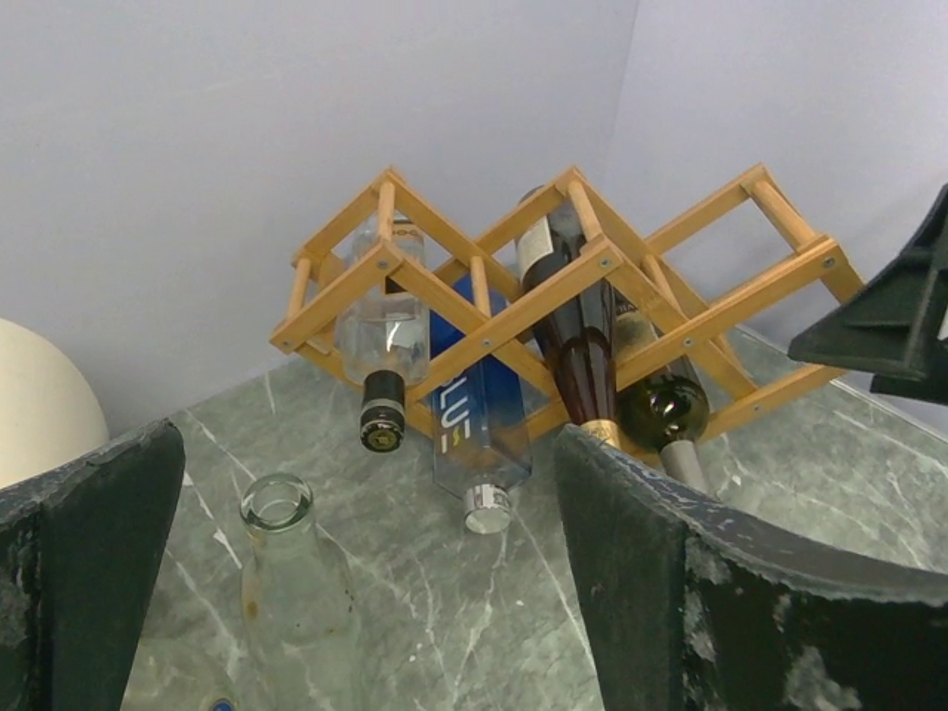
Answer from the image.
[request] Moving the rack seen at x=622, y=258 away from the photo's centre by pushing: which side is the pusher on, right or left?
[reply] left
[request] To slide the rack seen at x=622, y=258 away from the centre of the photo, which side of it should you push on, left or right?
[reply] left
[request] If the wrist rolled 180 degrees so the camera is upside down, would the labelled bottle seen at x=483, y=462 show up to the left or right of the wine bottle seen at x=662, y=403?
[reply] right
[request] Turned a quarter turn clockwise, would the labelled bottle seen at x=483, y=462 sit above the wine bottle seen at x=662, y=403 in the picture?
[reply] yes
